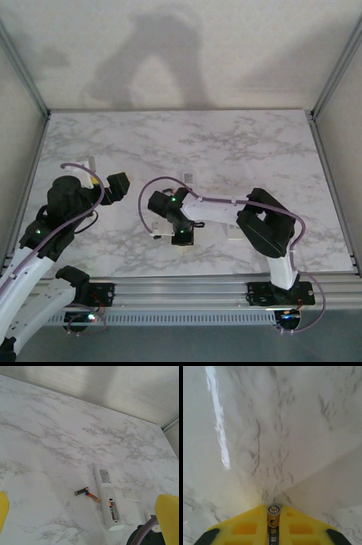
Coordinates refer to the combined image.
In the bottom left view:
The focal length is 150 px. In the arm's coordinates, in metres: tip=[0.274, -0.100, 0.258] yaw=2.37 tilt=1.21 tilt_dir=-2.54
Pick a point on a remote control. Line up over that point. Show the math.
Remote control: at (103, 478)
Where the gripper would land: (21, 540)
Offset right in the picture ≈ 0.183 m
Offset up in the picture ≈ 0.168 m
Picture right, in the arm's axes = (cos(yaw), sin(yaw)) = (cos(2.37), sin(2.37)) = (-0.717, 0.697)
Picture up, in the arm's axes = (-sin(yaw), cos(yaw)) = (-0.697, -0.717)
Move = offset right × picture right + offset up × picture up = 0.183 × (-0.717, 0.697) + 0.168 × (-0.697, -0.717) = (-0.248, 0.007) m
Goal = tip + move = (0.274, -0.100) + (-0.248, 0.007) = (0.026, -0.093) m
Length of the move = √((-0.248)² + 0.007²) = 0.248 m
Lined up before the move (within 0.02 m)? 0.248 ≥ 0.02, so no
